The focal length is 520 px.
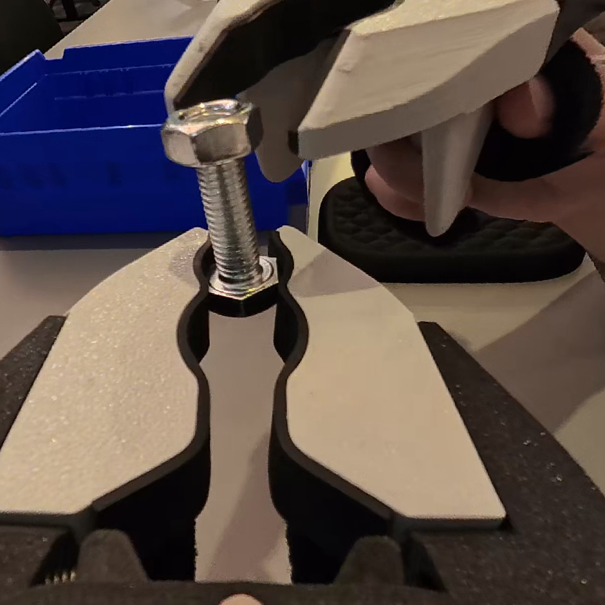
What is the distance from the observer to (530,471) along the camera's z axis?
2.96 inches

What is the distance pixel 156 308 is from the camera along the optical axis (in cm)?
9.5

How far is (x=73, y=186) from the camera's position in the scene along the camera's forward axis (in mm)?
388

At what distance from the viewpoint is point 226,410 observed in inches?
11.83

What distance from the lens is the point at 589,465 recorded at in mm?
275

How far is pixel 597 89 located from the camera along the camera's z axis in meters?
0.131

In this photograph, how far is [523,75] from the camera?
4.11 inches

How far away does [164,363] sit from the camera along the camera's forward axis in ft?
0.275

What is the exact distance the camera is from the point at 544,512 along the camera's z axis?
7.1 centimetres
